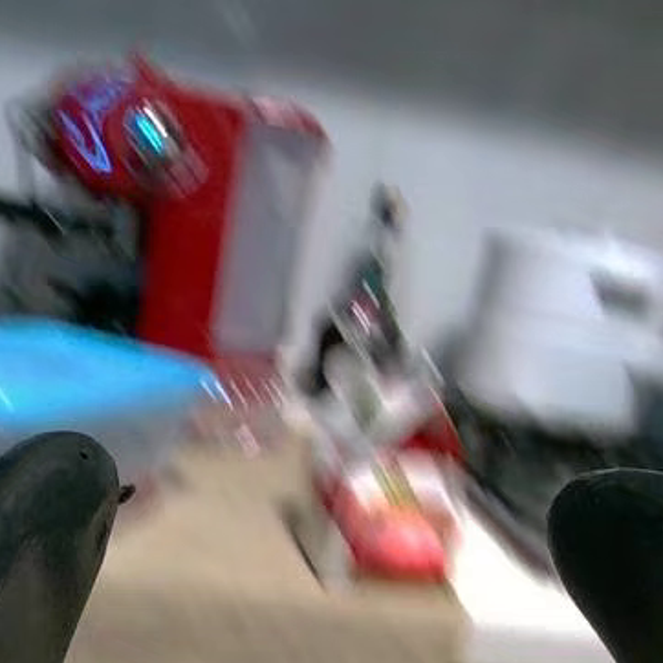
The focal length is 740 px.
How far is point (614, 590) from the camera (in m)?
0.089
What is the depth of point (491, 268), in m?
0.713
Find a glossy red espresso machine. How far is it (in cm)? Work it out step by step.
Pixel: (215, 167)
Edge pixels: (42, 169), (297, 244)
Size in the image = √((297 - 42)² + (244 - 169)²) = 266 px
True size ≈ 24.0 cm
Depth = focal length · true size / size in the image = 740 · 24.0 / 266 = 66.8 cm
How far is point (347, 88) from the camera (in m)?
0.833
